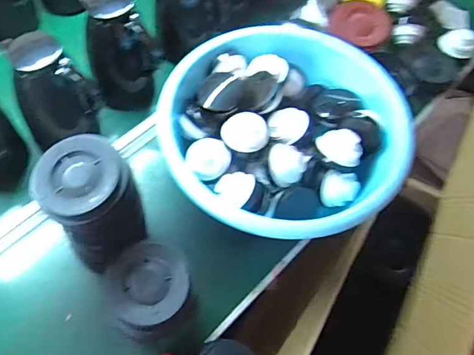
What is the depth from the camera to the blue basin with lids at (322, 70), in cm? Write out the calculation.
Edges: (157, 131), (414, 131)
Actual span parallel to the image plane: about 43.0 cm
Apparent span = 414 - 157 = 257 px
Focal length: about 410 px
Distance = focal length * actual span / apparent span = 410 * 43.0 / 257 = 68.6 cm
